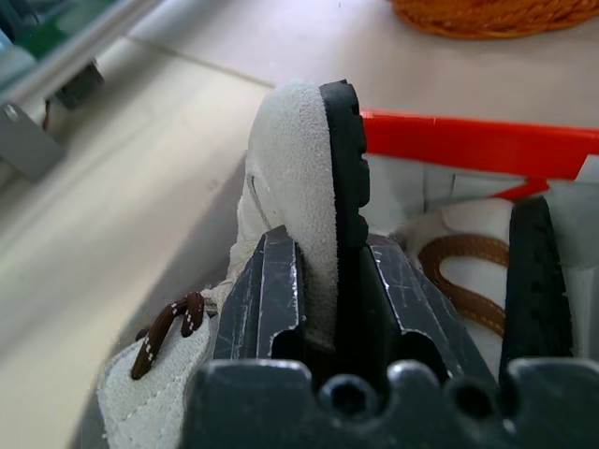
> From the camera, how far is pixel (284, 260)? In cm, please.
Roughly 7.3 centimetres.
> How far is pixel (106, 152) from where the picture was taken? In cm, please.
That's 29.2 centimetres.
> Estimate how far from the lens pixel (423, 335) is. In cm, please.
It's 6.1 centimetres away.
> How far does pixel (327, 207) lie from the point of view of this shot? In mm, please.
I'd say 79 millimetres.
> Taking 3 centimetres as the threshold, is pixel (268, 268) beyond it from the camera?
Yes.
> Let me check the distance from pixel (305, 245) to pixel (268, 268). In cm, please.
About 1.1 centimetres apart.
